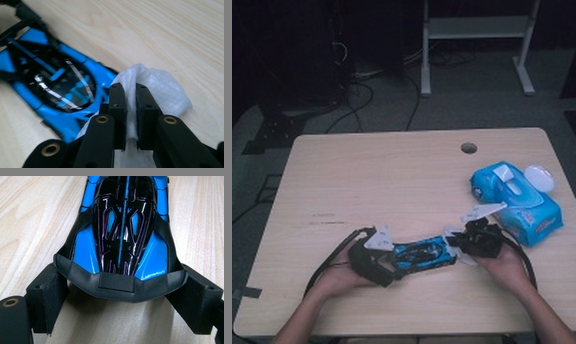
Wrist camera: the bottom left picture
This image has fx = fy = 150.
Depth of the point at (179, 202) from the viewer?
0.145 m
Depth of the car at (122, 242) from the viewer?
0.078 m
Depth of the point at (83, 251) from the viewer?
0.077 m
